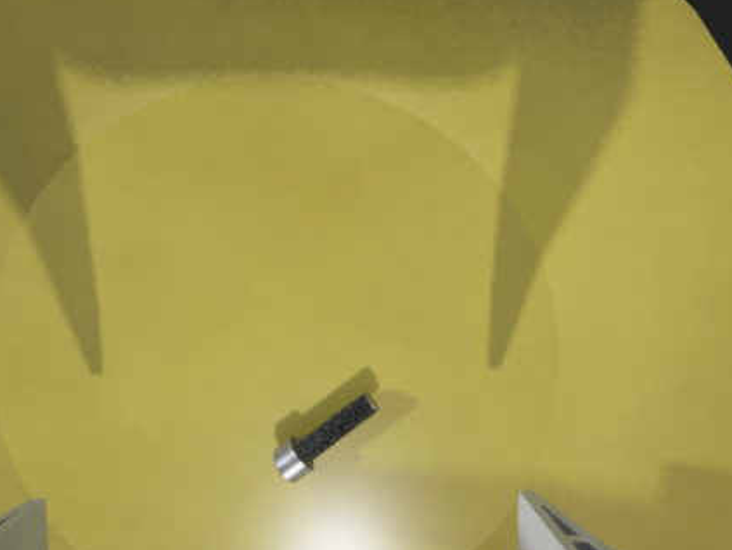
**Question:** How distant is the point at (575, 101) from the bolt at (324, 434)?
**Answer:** 9.6 centimetres

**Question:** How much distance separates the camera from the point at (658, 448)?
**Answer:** 14.2 centimetres

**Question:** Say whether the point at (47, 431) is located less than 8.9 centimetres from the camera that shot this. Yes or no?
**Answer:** no

